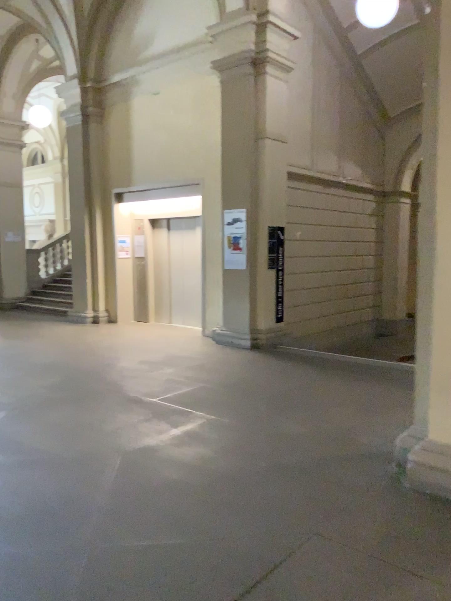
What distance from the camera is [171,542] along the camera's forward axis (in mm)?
2498

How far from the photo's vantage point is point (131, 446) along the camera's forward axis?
3711 mm

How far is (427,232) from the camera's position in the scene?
309 cm

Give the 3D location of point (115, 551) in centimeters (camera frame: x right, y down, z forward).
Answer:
(-54, 122, 242)

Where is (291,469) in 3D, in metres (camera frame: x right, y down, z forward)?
(0.43, 1.13, 3.30)

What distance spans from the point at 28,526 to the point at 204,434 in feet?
5.14

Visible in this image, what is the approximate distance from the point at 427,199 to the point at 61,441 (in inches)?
123

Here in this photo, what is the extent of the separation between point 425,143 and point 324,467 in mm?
2199

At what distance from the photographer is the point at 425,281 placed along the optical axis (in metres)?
3.11

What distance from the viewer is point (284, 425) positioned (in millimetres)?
4137

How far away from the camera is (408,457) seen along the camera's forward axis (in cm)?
310

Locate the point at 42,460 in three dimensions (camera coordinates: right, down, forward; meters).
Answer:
(-1.28, 1.12, 3.48)

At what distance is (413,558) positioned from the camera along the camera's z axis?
2.34 metres

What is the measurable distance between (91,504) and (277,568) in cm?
115

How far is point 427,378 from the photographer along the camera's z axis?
10.4 feet

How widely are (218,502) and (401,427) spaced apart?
6.26 feet

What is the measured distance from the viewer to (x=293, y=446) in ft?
12.1
